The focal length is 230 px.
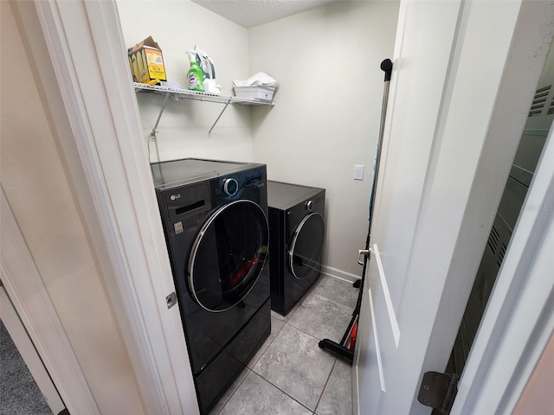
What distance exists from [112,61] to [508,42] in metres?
0.76

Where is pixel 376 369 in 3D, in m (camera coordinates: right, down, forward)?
(0.34, 0.56, 0.77)

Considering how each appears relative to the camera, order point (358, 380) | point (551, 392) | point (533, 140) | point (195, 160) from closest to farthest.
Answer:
point (551, 392), point (533, 140), point (358, 380), point (195, 160)

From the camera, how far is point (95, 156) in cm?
56

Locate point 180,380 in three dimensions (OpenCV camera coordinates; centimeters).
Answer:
(-40, 73, 95)

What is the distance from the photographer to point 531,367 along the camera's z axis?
30 cm

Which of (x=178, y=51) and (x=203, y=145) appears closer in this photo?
(x=178, y=51)

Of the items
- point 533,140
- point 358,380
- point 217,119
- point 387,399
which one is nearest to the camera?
point 533,140

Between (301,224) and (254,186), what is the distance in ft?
2.28

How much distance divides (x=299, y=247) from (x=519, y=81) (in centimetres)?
161

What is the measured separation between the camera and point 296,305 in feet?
6.68

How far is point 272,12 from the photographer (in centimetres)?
183

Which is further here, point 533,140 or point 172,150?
point 172,150

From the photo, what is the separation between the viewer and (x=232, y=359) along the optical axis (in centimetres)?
134

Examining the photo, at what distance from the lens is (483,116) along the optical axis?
32 centimetres

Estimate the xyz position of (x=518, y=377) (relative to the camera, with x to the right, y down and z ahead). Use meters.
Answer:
(0.34, 0.24, 0.32)

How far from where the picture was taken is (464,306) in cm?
40

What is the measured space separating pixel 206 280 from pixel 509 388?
98cm

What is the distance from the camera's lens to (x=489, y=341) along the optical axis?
35 centimetres

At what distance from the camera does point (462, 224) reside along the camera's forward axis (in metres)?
0.36

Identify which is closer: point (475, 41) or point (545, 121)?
point (475, 41)

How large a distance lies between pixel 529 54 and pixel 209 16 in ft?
7.05

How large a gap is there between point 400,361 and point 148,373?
851 millimetres
